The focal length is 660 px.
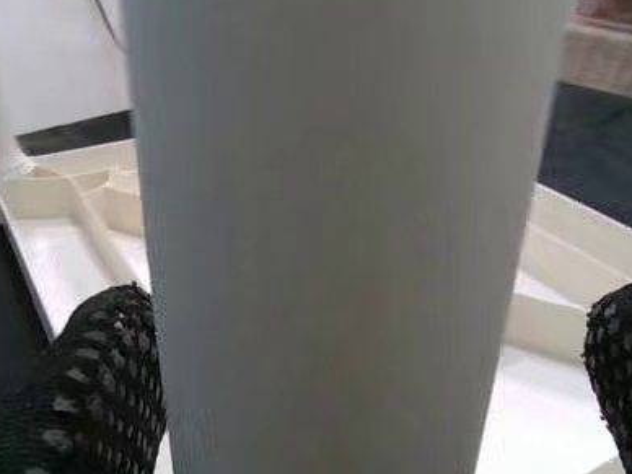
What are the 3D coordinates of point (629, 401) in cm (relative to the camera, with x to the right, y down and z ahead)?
(4.1, 2.1, 8.3)

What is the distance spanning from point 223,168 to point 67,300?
1.049 ft

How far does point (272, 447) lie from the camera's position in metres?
0.06

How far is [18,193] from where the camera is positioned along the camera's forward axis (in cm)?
41.4

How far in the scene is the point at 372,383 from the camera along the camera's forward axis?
62 millimetres

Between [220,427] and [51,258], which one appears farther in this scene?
[51,258]

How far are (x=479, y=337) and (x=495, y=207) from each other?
14 millimetres

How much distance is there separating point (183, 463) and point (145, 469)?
1.3 cm

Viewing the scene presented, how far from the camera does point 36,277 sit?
1.183ft

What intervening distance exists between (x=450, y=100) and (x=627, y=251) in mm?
329

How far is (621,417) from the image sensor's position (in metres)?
0.09

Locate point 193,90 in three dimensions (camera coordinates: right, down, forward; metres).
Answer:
(-0.010, -0.012, 0.055)

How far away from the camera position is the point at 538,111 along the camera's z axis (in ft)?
0.20

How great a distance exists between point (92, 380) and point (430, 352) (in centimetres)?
3.8

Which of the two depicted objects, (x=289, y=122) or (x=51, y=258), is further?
(x=51, y=258)

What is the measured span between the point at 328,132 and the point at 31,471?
0.04 metres

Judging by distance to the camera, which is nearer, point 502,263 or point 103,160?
point 502,263

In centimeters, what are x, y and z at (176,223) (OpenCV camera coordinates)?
(-1.3, -0.1, 6.1)

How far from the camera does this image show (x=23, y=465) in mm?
61

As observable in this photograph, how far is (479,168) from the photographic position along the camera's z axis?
0.06 meters

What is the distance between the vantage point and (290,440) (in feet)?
0.21
